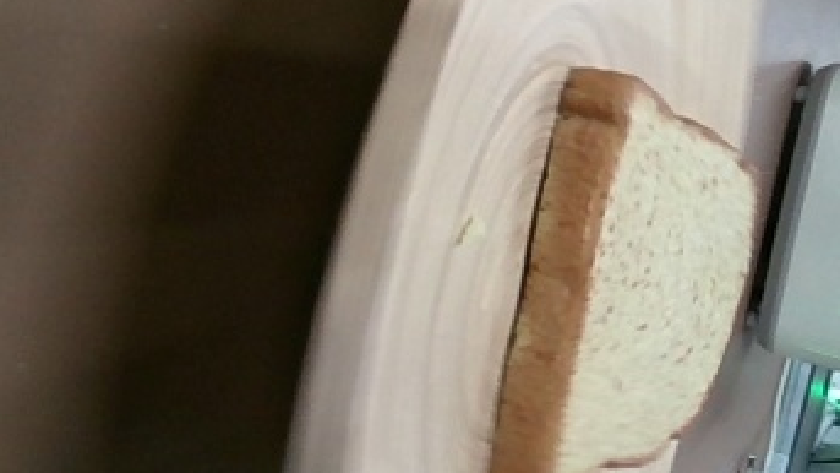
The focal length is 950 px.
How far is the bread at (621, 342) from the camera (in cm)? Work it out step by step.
Real size ≈ 9.3 cm
Edges: (596, 471), (668, 108)
Apparent size = √((668 - 596)² + (471 - 108)²) = 370 px
Depth = focal length · real size / apparent size = 950 · 9.3 / 370 = 23.9 cm
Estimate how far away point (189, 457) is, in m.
0.167
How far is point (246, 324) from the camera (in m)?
0.173
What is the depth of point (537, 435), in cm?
21.4
